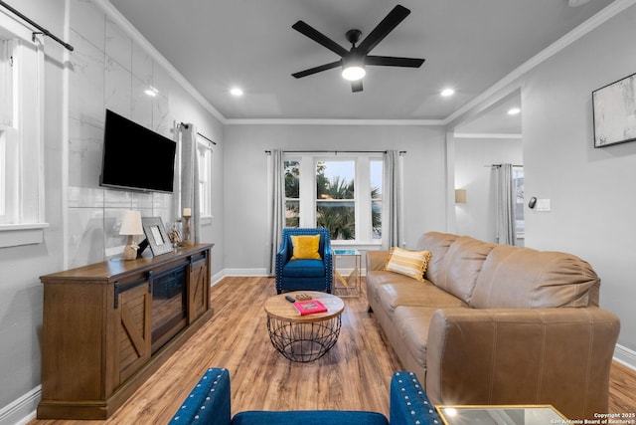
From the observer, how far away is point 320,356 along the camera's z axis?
2211 millimetres

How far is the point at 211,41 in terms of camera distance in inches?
104

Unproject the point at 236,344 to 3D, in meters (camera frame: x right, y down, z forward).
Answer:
(-0.73, 1.18, 2.45)

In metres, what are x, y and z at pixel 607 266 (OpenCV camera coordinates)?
(2.35, 0.44, 2.22)

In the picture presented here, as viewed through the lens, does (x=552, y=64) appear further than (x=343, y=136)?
No

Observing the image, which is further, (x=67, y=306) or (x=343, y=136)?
(x=343, y=136)

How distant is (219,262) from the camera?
183 inches

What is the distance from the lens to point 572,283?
1427mm

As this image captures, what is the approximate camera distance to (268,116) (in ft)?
15.4

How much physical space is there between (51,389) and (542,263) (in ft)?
9.64

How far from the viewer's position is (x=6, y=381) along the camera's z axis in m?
1.48

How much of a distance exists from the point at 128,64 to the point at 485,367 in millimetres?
3442

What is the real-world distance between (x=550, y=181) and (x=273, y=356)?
317 centimetres

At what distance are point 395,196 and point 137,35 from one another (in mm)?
3964

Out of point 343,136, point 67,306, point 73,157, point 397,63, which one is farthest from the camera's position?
point 343,136

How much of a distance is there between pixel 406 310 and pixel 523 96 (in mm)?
2922

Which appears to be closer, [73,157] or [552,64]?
[73,157]

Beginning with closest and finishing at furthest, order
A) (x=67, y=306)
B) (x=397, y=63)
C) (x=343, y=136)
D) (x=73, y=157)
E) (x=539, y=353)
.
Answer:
(x=539, y=353), (x=67, y=306), (x=73, y=157), (x=397, y=63), (x=343, y=136)

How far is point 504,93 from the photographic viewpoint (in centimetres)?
346

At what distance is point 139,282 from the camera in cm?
191

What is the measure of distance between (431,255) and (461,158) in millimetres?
3540

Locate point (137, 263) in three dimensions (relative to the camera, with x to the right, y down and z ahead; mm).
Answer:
(-1315, 369, 1995)

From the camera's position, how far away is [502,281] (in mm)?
1782
